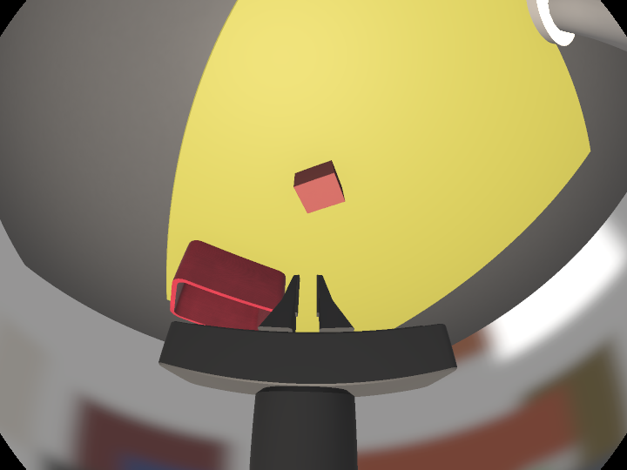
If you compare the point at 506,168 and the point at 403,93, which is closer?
the point at 403,93

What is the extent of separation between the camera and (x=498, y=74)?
150 mm

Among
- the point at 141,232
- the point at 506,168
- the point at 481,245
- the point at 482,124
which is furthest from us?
the point at 141,232

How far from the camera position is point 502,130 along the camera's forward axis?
0.641 feet

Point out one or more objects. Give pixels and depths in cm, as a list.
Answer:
- bin (225, 282): 29.3 cm
- block (319, 187): 22.4 cm

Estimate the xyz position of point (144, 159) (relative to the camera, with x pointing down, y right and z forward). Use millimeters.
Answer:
(-465, -1039, 1107)

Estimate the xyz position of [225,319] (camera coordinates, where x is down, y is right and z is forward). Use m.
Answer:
(0.155, -0.162, 0.382)

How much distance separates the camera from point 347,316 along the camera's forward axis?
1.561ft

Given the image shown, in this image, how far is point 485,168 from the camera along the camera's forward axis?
233 millimetres

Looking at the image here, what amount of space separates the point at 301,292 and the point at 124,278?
2691mm

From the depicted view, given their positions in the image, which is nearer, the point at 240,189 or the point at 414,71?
the point at 414,71

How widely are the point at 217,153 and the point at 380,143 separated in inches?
6.82

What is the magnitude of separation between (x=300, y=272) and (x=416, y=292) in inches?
9.52

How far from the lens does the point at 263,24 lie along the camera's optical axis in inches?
5.41

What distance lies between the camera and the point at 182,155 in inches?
8.69

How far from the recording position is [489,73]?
0.498 feet

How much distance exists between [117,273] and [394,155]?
2907 millimetres

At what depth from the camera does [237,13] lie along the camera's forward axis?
4.98 inches
